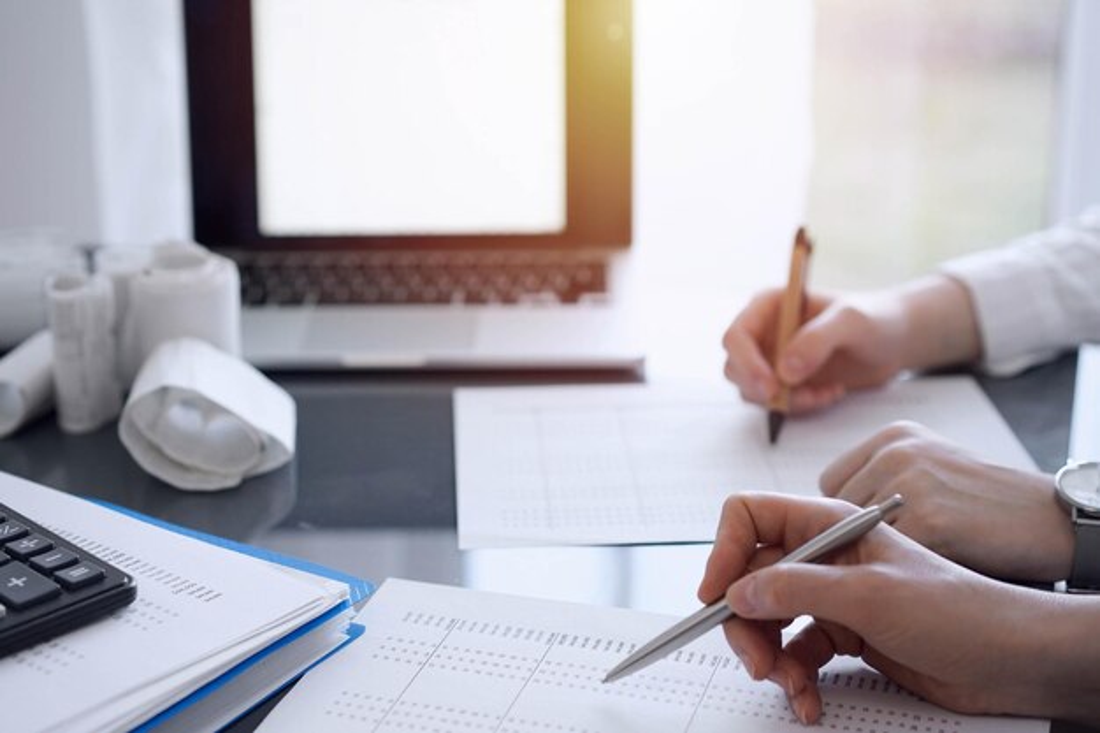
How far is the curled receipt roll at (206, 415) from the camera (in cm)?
90.3
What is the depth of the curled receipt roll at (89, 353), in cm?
98.2
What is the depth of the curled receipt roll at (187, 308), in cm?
99.7
